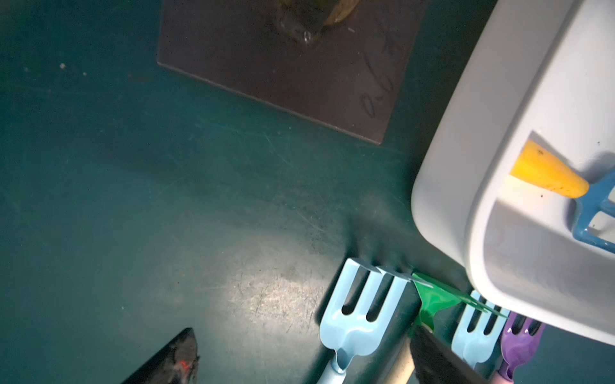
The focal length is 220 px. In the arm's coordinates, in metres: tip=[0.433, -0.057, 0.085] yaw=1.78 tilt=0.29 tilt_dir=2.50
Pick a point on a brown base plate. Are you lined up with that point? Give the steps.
Brown base plate: at (282, 66)
Where the gripper would land: (283, 245)
Error right in the image ~ 0.003 m
Error up in the image ~ 0.113 m
Image right, in the arm's axes = (cos(yaw), sin(yaw)) = (cos(1.78), sin(1.78)) = (-0.208, 0.978)
Image up, in the arm's axes = (-sin(yaw), cos(yaw)) = (-0.978, -0.208)
Move = error right * image right + error up * image up = 0.003 * (-0.208, 0.978) + 0.113 * (-0.978, -0.208) = (-0.111, -0.021) m
New position = tip + move = (0.433, -0.057) + (-0.111, -0.021) = (0.322, -0.078) m
Distance to move = sqrt((-0.111)**2 + (-0.021)**2) = 0.113 m
Lined up (within 0.02 m)? 0.113 >= 0.02, so no
